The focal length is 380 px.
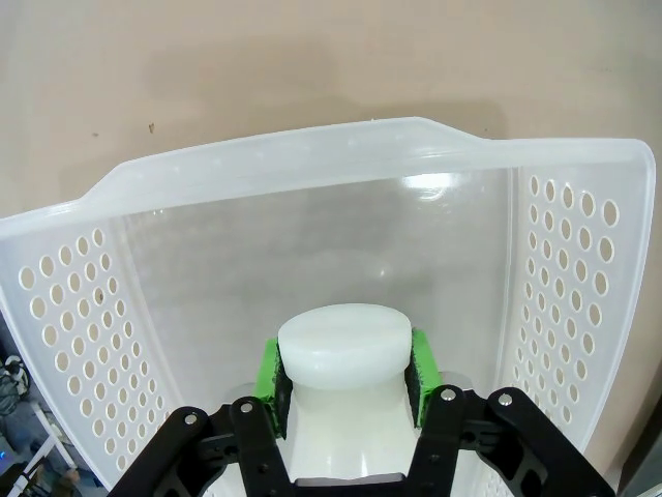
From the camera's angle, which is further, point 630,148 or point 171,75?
point 171,75

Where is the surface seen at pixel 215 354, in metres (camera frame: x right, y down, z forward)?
(-0.060, 0.052, 0.183)

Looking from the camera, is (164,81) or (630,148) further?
(164,81)

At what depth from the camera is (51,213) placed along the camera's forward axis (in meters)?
0.08

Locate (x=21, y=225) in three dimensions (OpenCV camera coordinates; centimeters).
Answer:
(-9.3, -0.8, 8.5)

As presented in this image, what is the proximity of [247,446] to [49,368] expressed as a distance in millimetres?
87

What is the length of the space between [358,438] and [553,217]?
116mm

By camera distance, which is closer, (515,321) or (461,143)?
(461,143)

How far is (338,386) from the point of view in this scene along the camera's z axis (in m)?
0.13

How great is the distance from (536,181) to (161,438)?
164 millimetres

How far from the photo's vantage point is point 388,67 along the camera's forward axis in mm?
136

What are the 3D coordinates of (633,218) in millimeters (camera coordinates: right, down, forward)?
(88, -10, 83)

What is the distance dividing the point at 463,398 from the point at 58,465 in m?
2.60

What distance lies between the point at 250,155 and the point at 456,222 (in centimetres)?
10.8

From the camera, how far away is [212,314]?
0.573 ft

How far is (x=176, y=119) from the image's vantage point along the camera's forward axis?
0.14m

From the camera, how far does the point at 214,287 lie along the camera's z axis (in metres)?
0.17

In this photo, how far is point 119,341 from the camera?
158 mm

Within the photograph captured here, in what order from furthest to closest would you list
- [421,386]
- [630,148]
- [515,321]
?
[515,321], [421,386], [630,148]

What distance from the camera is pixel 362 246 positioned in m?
0.16

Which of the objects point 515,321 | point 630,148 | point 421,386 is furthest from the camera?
point 515,321

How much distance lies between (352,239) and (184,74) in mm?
102

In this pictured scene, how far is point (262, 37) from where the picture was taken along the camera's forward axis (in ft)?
0.43
